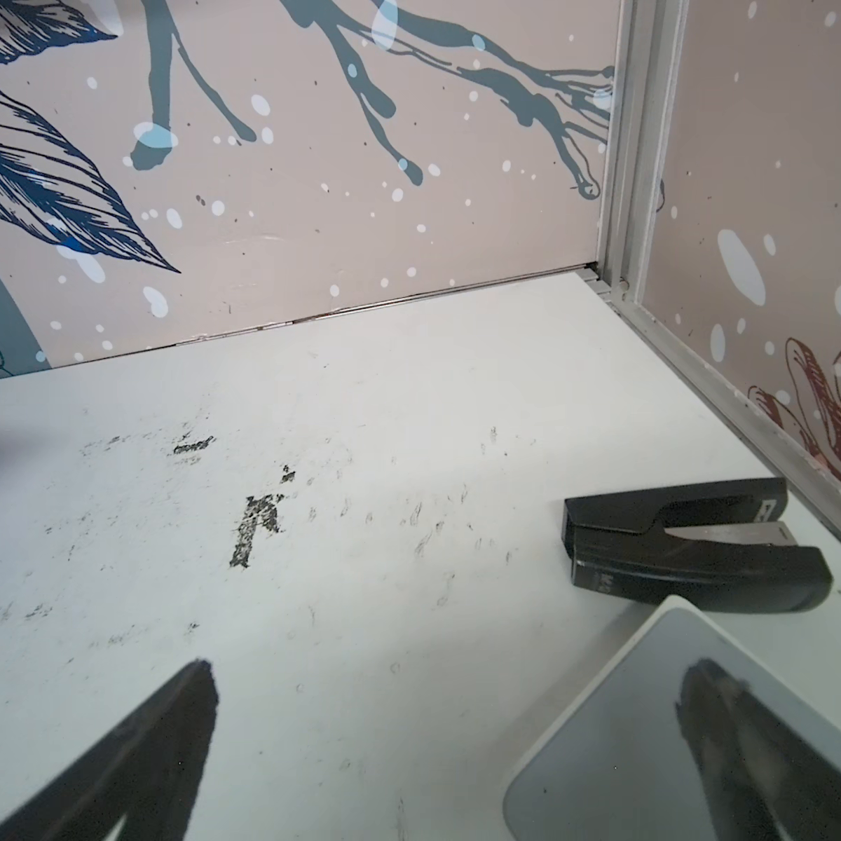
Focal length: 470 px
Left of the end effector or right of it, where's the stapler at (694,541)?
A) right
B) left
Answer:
A) right
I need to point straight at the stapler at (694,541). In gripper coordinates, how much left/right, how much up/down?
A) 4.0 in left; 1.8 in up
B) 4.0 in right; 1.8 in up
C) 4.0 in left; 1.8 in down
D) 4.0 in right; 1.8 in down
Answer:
D) 4.0 in right; 1.8 in down
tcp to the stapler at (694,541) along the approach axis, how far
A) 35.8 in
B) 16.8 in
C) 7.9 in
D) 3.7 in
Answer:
D) 3.7 in
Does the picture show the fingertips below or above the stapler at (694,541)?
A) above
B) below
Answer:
B) below
